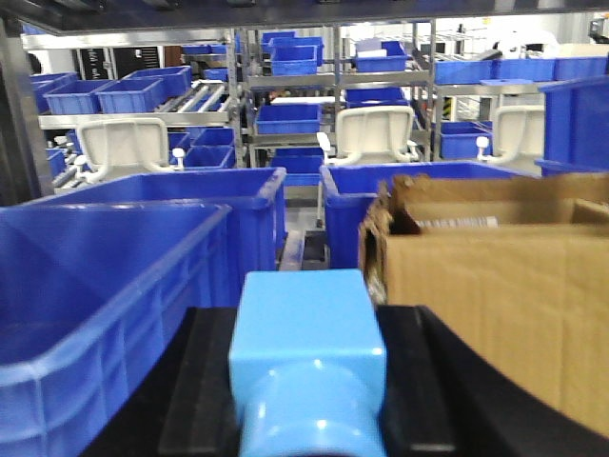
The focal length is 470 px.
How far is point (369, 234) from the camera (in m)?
0.321
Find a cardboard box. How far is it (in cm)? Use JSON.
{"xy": [495, 305], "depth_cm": 29.8}
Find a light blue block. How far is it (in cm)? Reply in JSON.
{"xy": [306, 325], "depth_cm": 9.1}
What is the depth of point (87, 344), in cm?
22.7
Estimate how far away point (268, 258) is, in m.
0.716
